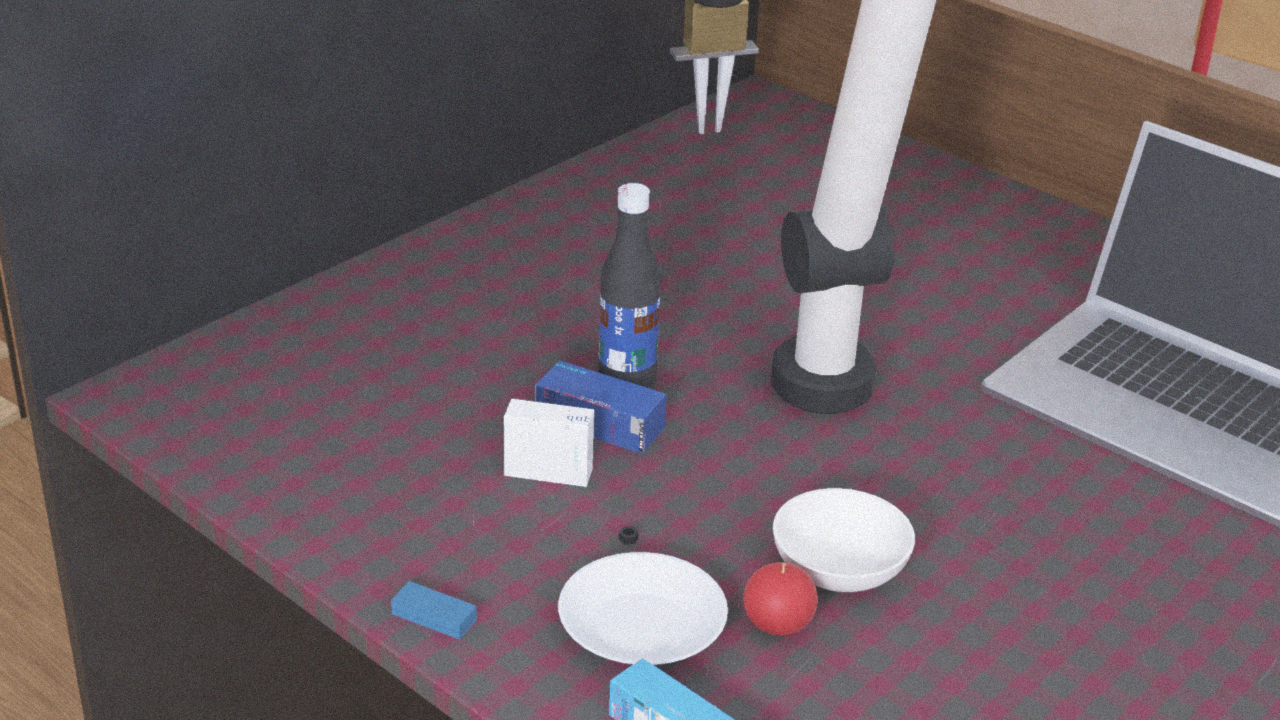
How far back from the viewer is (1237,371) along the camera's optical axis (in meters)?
1.97

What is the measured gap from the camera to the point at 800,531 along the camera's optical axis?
1.72 m

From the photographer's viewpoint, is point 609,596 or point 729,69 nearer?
point 609,596

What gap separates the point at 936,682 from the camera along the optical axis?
5.184 feet

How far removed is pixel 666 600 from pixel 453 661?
0.651ft

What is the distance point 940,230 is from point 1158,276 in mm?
294

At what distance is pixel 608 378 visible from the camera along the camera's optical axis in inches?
73.57

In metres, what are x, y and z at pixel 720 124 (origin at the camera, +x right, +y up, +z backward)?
(0.096, 0.279, -2.215)

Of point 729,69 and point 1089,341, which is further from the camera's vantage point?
point 729,69

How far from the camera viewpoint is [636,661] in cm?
155.6

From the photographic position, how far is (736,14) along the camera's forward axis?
2.12 m

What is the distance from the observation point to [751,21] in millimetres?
2525

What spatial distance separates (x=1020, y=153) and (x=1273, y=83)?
237.5 cm

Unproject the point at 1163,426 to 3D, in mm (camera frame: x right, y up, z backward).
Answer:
(529, -67, -1885)

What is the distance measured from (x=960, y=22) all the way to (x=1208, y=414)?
64.8 centimetres

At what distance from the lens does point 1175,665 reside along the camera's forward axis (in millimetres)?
1607

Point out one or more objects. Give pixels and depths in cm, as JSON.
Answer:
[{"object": "laptop", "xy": [1175, 327], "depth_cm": 202.7}, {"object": "nut", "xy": [628, 535], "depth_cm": 171.7}]

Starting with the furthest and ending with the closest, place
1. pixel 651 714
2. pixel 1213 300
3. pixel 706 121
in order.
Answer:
pixel 706 121 → pixel 1213 300 → pixel 651 714
